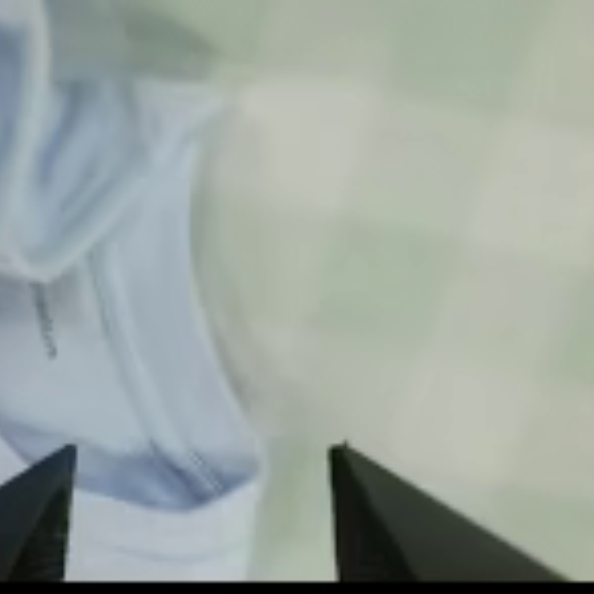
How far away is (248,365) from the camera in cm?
31.1

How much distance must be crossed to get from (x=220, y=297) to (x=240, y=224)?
0.03 meters

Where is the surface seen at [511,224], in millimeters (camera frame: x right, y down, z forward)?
(67, -23, 302)

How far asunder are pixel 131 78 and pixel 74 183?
3.7 centimetres

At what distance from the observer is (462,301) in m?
0.31

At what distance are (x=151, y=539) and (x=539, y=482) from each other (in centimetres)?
13.8

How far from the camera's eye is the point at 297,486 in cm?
32.8

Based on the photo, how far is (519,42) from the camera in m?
0.28

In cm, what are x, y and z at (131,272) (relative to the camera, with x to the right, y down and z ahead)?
(-5.4, -0.8, 29.6)

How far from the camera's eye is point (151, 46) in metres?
0.27

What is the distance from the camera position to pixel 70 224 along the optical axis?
0.29m

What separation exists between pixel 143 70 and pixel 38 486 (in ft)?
0.50

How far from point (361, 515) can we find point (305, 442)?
14.9cm

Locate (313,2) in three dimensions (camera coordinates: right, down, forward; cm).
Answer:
(0.5, -8.7, 27.4)

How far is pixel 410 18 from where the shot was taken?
0.914ft

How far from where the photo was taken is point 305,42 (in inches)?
10.94

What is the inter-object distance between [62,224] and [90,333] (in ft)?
0.13

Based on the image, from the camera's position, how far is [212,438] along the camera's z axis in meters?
0.32
